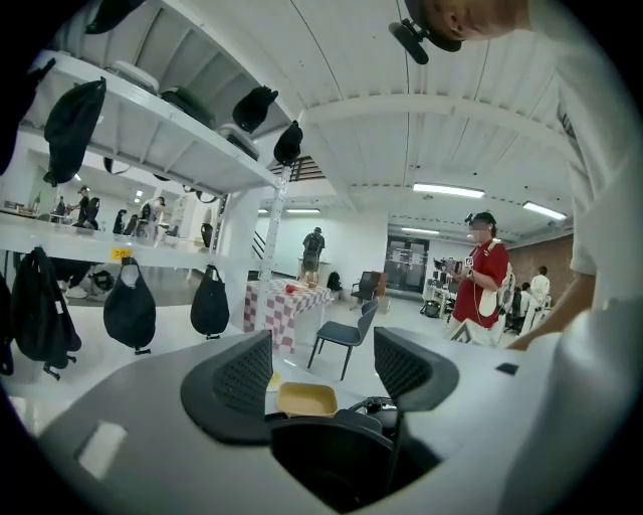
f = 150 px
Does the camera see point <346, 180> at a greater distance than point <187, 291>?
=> Yes
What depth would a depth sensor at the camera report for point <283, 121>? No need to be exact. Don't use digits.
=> Seventy-one centimetres
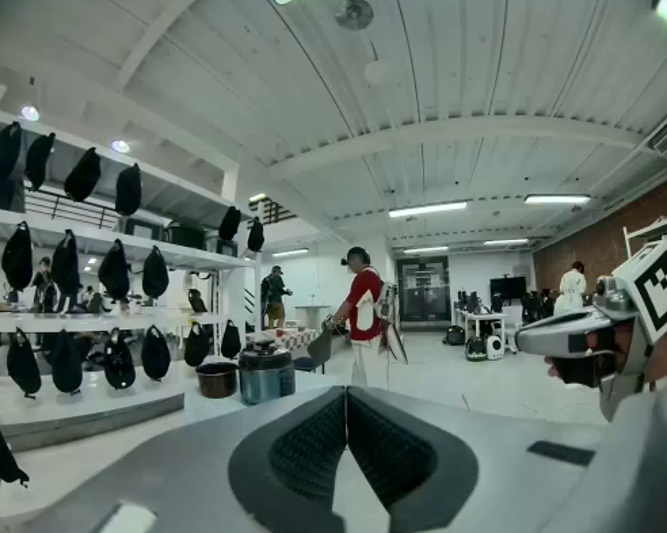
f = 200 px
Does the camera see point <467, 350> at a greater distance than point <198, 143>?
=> Yes
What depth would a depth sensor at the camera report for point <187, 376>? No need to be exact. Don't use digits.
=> One hundred eight centimetres
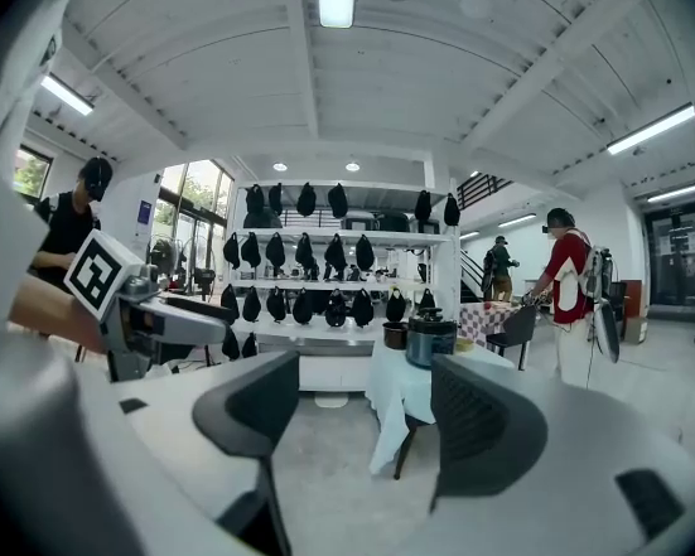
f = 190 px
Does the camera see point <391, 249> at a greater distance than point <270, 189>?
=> Yes
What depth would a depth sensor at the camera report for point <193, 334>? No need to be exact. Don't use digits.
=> Sixteen centimetres
